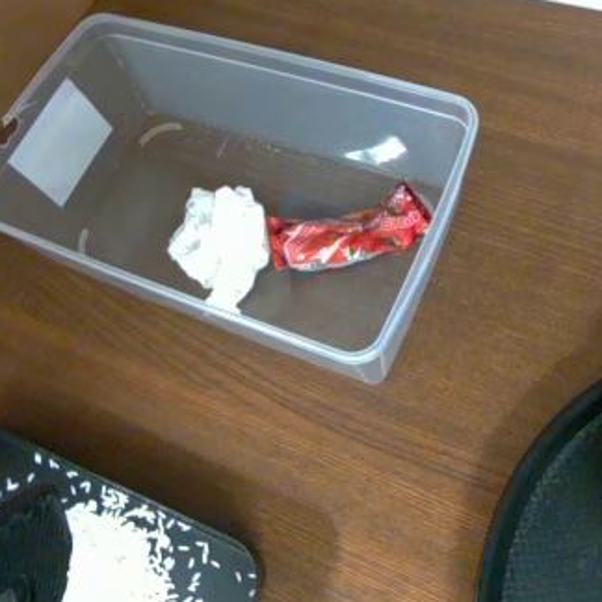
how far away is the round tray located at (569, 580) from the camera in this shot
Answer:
The scene depth at the round tray is 35.2 centimeters.
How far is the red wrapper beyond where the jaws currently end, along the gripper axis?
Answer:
The gripper's remaining advance to be level with the red wrapper is 33.4 centimeters.
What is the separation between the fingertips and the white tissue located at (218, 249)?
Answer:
The distance from the fingertips to the white tissue located at (218, 249) is 37.2 centimeters.
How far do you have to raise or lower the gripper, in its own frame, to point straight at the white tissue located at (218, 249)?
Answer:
The gripper's vertical error to the white tissue located at (218, 249), expressed in its own frame, is 8.9 centimeters down.
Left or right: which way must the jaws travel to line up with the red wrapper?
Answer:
Relative to my fingers, the red wrapper is on my left.
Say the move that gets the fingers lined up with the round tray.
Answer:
The sideways and vertical offset from the gripper's axis to the round tray is 11.9 centimeters to the right and 23.0 centimeters down.
